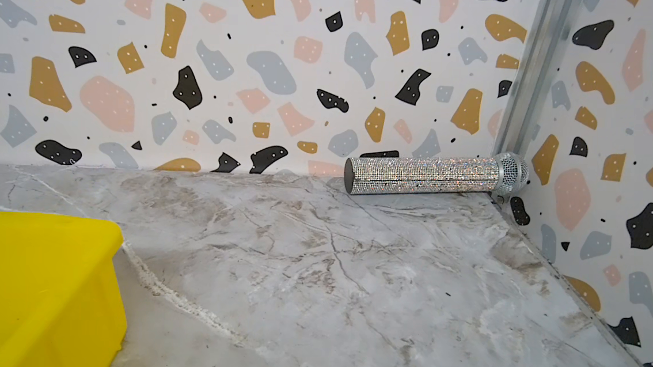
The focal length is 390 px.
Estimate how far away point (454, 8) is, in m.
0.443
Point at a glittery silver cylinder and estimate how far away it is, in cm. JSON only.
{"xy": [433, 174], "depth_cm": 45.0}
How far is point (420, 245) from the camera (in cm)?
38.0
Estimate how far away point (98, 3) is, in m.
0.401
